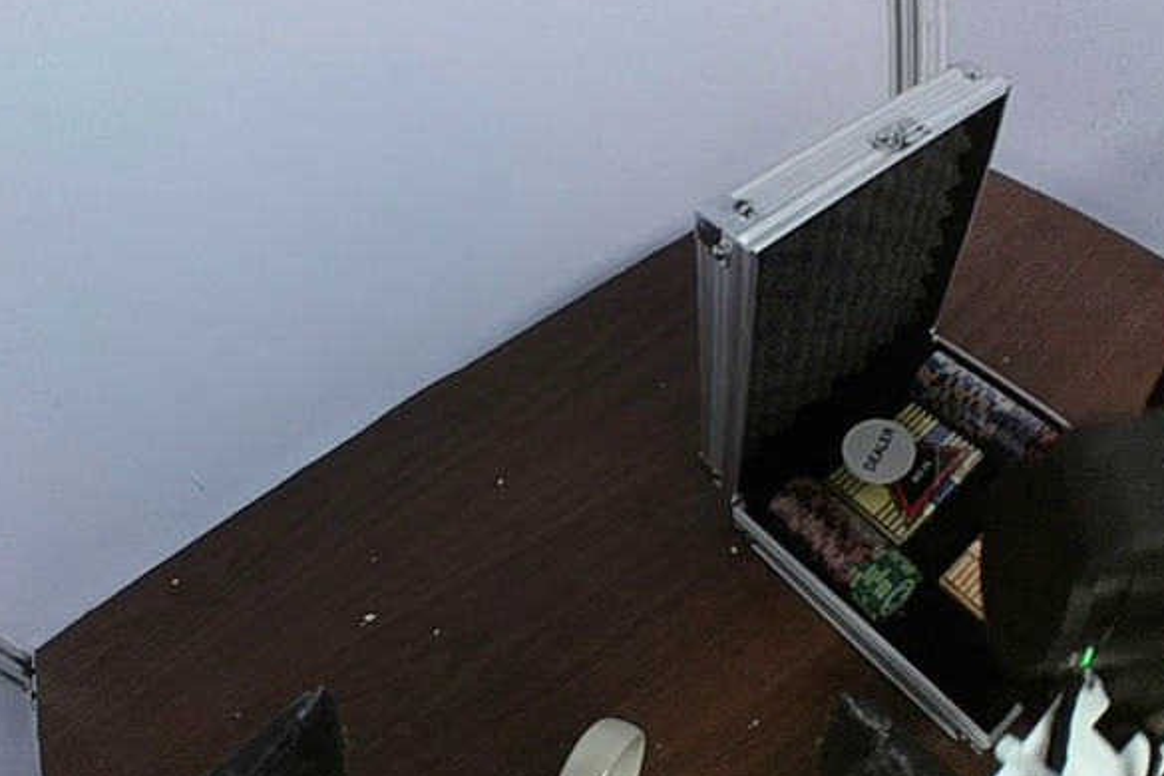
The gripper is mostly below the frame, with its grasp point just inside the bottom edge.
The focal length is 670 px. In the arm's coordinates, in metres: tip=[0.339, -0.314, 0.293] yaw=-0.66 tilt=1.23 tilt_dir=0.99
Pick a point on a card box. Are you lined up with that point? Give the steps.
Card box: pixel (916, 484)
Going straight down, the gripper lands: below the image
Offset right in the image ~ 0.152 m
Offset up in the image ~ 0.196 m
Image right, in the arm's axes = (cos(yaw), sin(yaw)) = (cos(-0.66), sin(-0.66)) = (0.790, -0.613)
Image up, in the arm's axes = (-sin(yaw), cos(yaw)) = (0.613, 0.790)
Move = offset right * image right + offset up * image up = 0.152 * (0.790, -0.613) + 0.196 * (0.613, 0.790) = (0.240, 0.062) m
New position = tip + move = (0.339, -0.314) + (0.240, 0.062) = (0.579, -0.252) m
Length of the move = sqrt(0.240**2 + 0.062**2) = 0.248 m
Lined up (within 0.02 m)? 0.248 >= 0.02, so no
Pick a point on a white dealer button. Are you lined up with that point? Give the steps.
White dealer button: pixel (880, 450)
Going straight down, the gripper lands: below the image
Offset right in the image ~ 0.134 m
Offset up in the image ~ 0.219 m
Image right, in the arm's axes = (cos(yaw), sin(yaw)) = (cos(-0.66), sin(-0.66)) = (0.790, -0.613)
Image up, in the arm's axes = (-sin(yaw), cos(yaw)) = (0.613, 0.790)
Move = offset right * image right + offset up * image up = 0.134 * (0.790, -0.613) + 0.219 * (0.613, 0.790) = (0.240, 0.091) m
New position = tip + move = (0.339, -0.314) + (0.240, 0.091) = (0.579, -0.223) m
Length of the move = sqrt(0.240**2 + 0.091**2) = 0.257 m
Lined up (within 0.02 m)? 0.257 >= 0.02, so no
